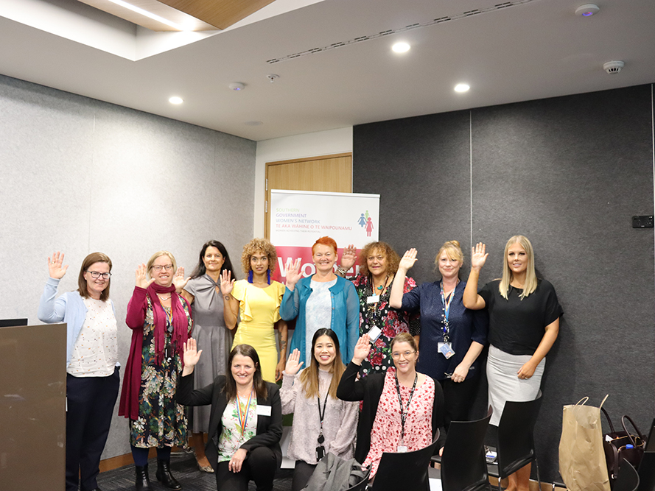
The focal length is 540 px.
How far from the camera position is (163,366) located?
3.97 metres

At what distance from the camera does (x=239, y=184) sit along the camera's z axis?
5930mm

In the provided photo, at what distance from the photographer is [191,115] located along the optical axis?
5090mm

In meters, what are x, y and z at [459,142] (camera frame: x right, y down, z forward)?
(1.16, -0.91, 4.80)

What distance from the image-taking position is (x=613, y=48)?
3.41 metres

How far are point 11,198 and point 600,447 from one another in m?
4.18

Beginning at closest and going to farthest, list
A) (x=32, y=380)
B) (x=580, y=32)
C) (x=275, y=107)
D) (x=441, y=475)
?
(x=32, y=380) → (x=441, y=475) → (x=580, y=32) → (x=275, y=107)

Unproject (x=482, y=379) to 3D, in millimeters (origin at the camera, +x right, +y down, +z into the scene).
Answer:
(1276, 1102, 4499)

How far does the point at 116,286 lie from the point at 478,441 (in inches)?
130

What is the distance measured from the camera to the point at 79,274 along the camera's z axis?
4.14 metres

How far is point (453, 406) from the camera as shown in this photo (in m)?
4.10

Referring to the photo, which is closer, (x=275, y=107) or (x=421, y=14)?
(x=421, y=14)

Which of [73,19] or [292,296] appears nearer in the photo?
[73,19]

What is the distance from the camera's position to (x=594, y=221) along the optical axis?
4214 mm

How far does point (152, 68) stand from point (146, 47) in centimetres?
23

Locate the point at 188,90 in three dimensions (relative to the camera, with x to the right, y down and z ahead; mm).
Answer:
(-1115, -1243, 4317)

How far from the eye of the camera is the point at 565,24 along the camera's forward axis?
3.06m

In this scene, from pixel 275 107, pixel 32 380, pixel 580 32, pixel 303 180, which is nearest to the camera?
pixel 32 380

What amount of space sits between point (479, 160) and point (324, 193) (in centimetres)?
139

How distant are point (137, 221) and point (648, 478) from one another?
4.19 m

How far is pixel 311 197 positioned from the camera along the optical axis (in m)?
5.04

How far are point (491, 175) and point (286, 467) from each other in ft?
9.55
